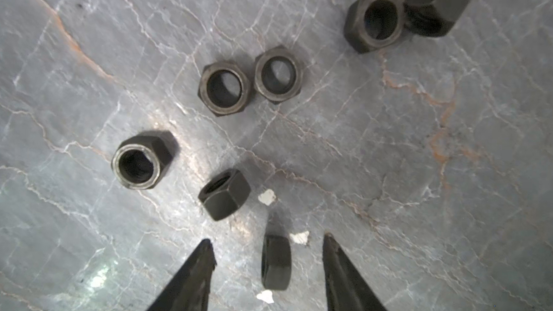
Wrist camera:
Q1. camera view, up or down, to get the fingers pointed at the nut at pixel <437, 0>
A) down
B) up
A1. B

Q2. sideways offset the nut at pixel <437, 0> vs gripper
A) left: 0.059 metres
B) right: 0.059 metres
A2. B

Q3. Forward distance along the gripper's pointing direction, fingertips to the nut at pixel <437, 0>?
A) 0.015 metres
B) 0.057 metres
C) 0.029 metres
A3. C

